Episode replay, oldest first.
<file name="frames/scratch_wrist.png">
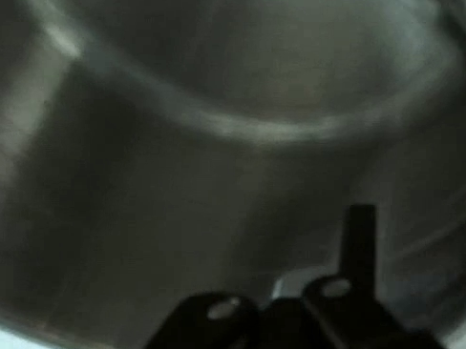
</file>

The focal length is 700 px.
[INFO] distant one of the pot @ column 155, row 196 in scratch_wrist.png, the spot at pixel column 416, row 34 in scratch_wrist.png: the pot @ column 155, row 196 in scratch_wrist.png
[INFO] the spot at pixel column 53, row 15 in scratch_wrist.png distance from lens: 24cm
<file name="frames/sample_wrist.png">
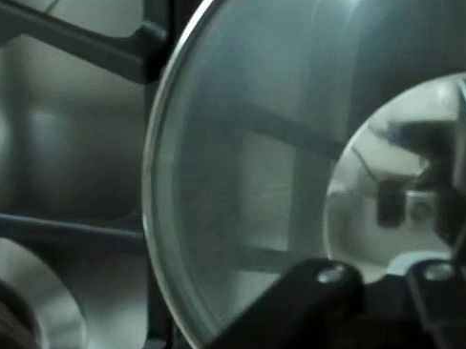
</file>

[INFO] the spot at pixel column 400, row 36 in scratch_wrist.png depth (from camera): 22cm
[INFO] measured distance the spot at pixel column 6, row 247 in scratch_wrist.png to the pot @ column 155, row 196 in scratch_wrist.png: 5cm
